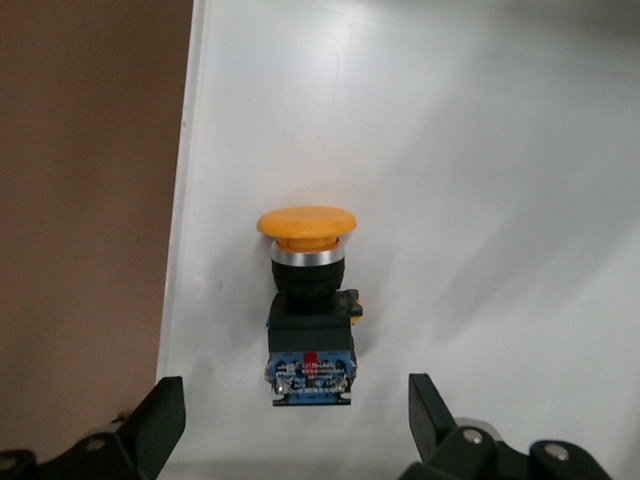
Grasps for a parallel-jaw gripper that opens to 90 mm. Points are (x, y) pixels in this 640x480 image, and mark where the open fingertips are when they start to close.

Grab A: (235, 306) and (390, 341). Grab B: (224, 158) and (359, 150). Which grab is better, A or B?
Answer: A

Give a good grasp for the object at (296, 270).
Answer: [[249, 299], [383, 296]]

